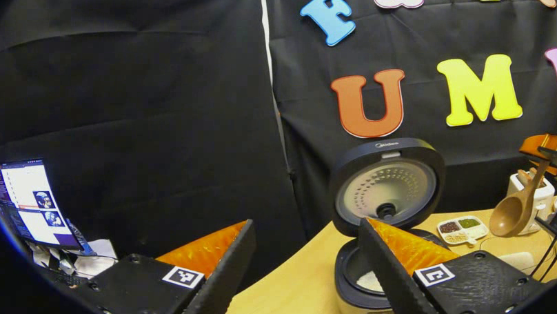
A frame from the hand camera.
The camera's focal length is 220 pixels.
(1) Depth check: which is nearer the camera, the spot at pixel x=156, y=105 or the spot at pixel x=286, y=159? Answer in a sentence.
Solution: That would be the spot at pixel x=156, y=105.
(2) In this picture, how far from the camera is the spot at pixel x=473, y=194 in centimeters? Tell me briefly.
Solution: Looks like 58.0 cm.
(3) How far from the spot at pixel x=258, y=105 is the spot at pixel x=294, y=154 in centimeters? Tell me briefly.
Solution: Around 32.3 cm, point to point.
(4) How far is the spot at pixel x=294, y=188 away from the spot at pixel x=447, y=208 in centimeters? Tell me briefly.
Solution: Approximately 74.1 cm.
